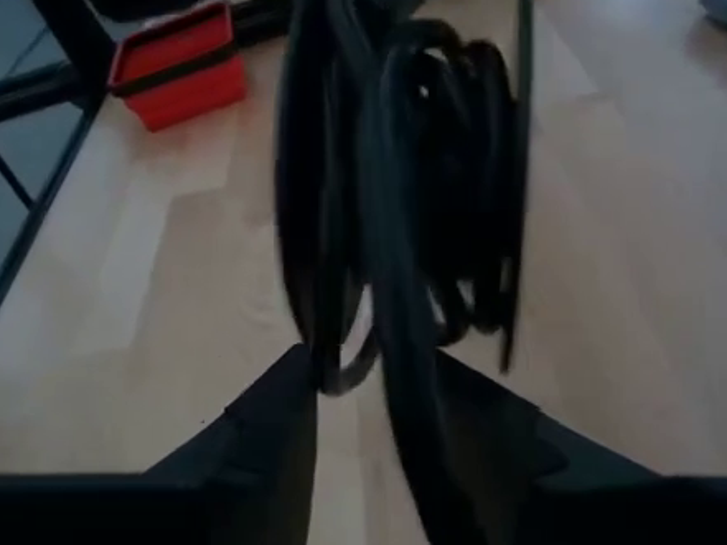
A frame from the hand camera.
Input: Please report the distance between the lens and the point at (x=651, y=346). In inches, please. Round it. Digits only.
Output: 9
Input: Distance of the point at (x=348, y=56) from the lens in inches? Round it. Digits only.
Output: 3
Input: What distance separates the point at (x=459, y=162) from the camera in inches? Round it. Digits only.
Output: 4
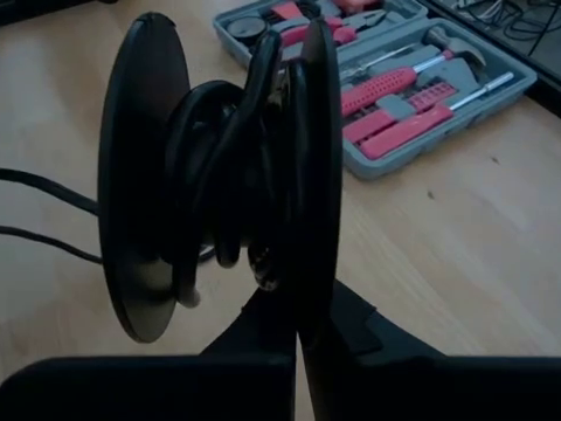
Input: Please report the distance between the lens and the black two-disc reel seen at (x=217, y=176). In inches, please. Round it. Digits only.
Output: 4
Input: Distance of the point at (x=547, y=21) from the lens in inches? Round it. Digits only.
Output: 76
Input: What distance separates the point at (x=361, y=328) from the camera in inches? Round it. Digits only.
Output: 3
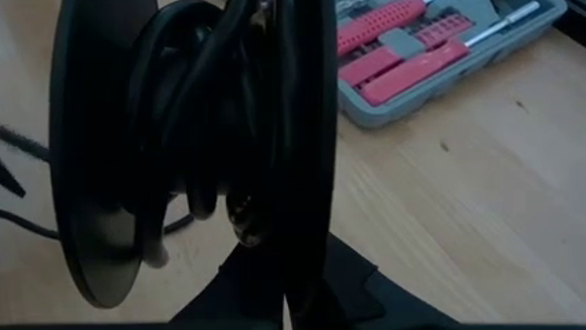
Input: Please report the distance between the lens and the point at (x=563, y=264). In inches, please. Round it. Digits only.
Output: 11
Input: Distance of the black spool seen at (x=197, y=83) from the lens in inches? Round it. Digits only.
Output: 3
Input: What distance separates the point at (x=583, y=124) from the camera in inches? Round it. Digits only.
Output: 13
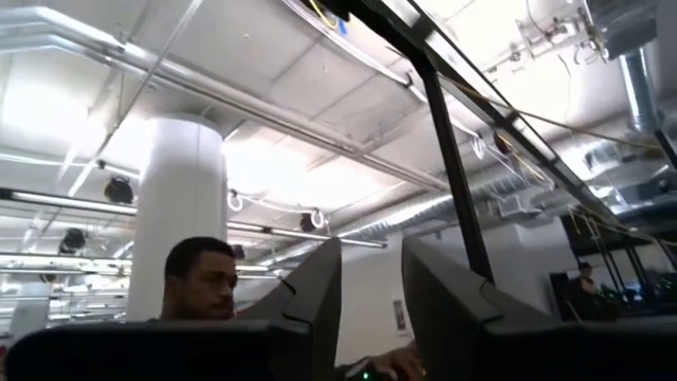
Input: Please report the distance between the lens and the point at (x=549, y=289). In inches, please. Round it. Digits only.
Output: 159
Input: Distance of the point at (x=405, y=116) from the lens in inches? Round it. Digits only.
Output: 113
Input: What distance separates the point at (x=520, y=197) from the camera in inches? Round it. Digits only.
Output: 152
